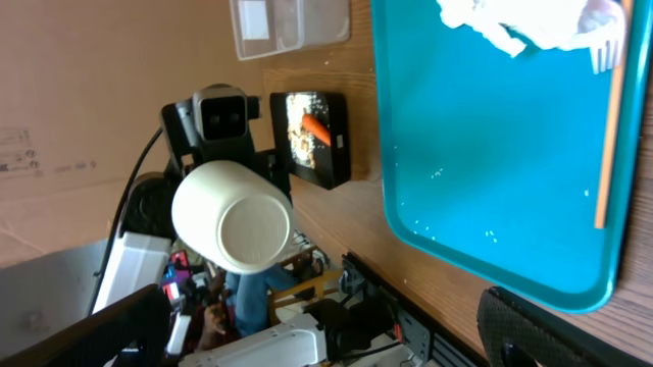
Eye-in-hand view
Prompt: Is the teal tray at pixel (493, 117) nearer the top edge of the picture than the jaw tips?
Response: Yes.

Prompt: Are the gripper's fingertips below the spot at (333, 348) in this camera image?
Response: No.

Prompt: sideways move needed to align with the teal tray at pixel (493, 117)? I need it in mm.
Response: Right 182 millimeters.

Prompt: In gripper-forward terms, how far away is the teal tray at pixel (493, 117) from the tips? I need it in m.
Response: 0.285 meters.

